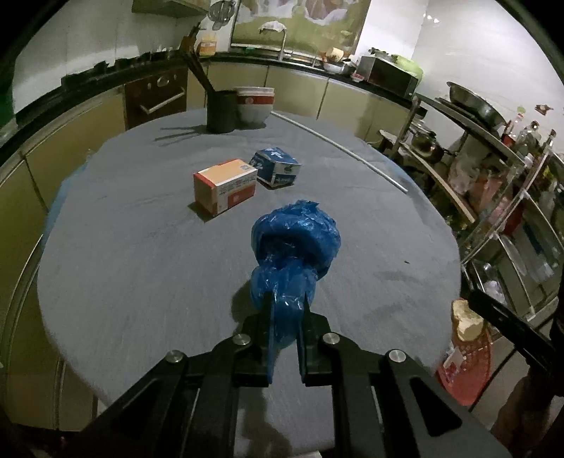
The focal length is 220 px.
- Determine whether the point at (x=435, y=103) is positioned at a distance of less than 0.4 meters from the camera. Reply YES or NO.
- NO
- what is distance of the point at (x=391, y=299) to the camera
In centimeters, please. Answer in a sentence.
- The camera sees the point at (x=391, y=299) at a depth of 25.3 centimeters.
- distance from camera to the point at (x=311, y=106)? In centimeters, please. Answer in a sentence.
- The z-distance from the camera to the point at (x=311, y=106) is 133.4 centimeters.
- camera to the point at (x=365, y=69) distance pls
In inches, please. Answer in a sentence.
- The z-distance from the camera to the point at (x=365, y=69) is 49.1 inches.
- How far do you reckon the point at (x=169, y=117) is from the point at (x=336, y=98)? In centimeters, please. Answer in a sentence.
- The distance from the point at (x=169, y=117) to the point at (x=336, y=98) is 124.5 centimeters.
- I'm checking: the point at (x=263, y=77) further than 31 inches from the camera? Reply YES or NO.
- YES
